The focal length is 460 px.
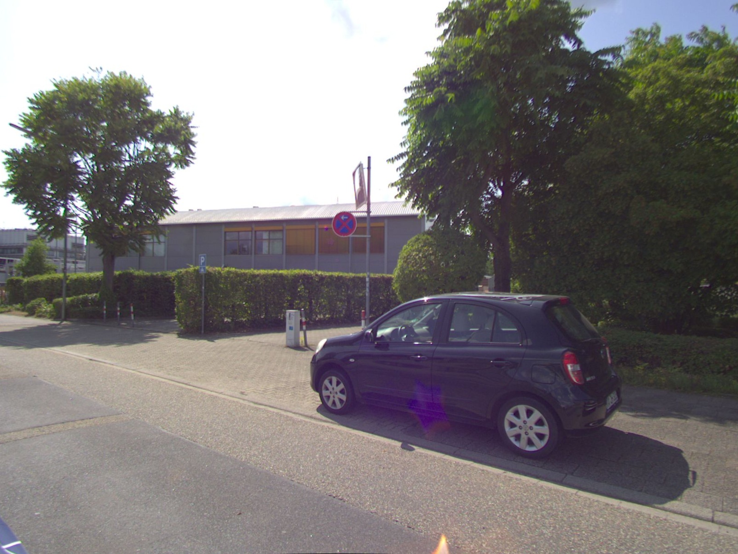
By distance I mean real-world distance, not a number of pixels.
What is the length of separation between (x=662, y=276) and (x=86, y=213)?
22.8 metres

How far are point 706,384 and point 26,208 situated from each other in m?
24.4

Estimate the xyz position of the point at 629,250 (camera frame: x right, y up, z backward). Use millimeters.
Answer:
(5022, 496, -9276)

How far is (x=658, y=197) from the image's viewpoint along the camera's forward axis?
29.9 feet

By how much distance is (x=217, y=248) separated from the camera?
124 feet

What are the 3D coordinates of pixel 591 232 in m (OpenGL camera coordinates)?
(4.50, 0.88, -9.69)

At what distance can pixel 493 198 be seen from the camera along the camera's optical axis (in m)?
11.4

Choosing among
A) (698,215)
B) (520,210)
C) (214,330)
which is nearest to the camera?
(698,215)

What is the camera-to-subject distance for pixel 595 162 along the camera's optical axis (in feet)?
29.0

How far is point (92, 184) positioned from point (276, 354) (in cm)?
1563

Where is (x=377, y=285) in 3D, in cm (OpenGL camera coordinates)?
(42, -41, -2337)

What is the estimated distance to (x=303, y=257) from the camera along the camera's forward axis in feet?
119

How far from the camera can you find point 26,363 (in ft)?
34.5

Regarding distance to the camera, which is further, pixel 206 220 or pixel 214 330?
pixel 206 220

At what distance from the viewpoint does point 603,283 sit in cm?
964

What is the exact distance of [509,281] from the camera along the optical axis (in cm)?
1227

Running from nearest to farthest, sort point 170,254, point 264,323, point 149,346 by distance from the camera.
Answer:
point 149,346 < point 264,323 < point 170,254

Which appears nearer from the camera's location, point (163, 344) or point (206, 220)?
point (163, 344)

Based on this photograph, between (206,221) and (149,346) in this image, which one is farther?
(206,221)

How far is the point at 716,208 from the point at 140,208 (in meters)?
21.7

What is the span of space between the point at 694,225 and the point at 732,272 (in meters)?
1.02

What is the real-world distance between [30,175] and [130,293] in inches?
269

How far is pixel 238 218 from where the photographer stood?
39439 mm
